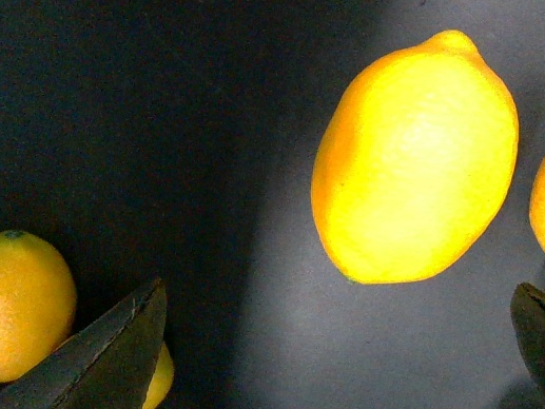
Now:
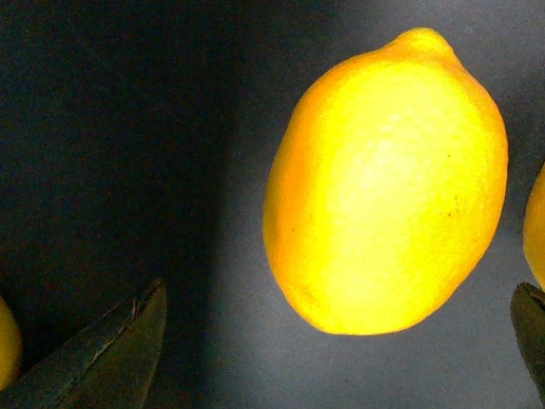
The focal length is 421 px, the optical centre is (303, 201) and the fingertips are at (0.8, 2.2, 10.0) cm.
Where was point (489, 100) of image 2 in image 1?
[505, 90]
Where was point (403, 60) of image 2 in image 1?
[436, 54]
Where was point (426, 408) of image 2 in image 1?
[438, 370]
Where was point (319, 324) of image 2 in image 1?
[351, 273]
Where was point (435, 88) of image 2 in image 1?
[462, 75]
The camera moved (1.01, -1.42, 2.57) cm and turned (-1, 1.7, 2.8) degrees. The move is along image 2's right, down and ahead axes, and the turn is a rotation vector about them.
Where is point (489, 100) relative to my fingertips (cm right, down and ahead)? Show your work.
Same point in image 1: (505, 90)
Lens distortion: small
Without the rotation = (505, 90) rotated by (1, -1.7, -2.8) degrees = (485, 74)
Disparity in y = 74 − 100 = -26 px
Pixels from centre = 74 − 201 = -127 px
Depth = (focal length × move down − pixels from centre × move ahead) ÷ disparity = (421 × (-1.42) − (-127) × 2.57) ÷ (-26) = (-597.82 − (-326.39)) ÷ (-26) = -271.43 ÷ (-26) = 10.4 cm
Right of the camera = (x − centre x) × depth ÷ focal length = (489 − 303) × 10.4 ÷ 421 = 4.6 cm
Down from the camera = (y − centre y) × depth ÷ focal length = (100 − 201) × 10.4 ÷ 421 = -2.5 cm
Offset = (right, down, depth) − fingertips = (4.6, -2.5, 10.4) − (0.8, 2.2, 10.0) = (3.8, -4.7, 0.4) cm
Between the fingers? no
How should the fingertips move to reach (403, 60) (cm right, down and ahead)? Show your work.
Same point in image 1: (436, 54)
Lens distortion: small
Without the rotation = (436, 54) rotated by (1, -1.7, -2.8) degrees = (416, 41)
Disparity in y = 41 − 60 = -19 px
Pixels from centre = 41 − 201 = -160 px
Depth = (focal length × move down − pixels from centre × move ahead) ÷ disparity = (421 × (-1.42) − (-160) × 2.57) ÷ (-19) = (-597.82 − (-411.2)) ÷ (-19) = -186.62 ÷ (-19) = 9.8 cm
Right of the camera = (x − centre x) × depth ÷ focal length = (403 − 303) × 9.8 ÷ 421 = 2.3 cm
Down from the camera = (y − centre y) × depth ÷ focal length = (60 − 201) × 9.8 ÷ 421 = -3.3 cm
Offset = (right, down, depth) − fingertips = (2.3, -3.3, 9.8) − (0.8, 2.2, 10.0) = (1.5, -5.5, -0.2) cm
Between the fingers? no
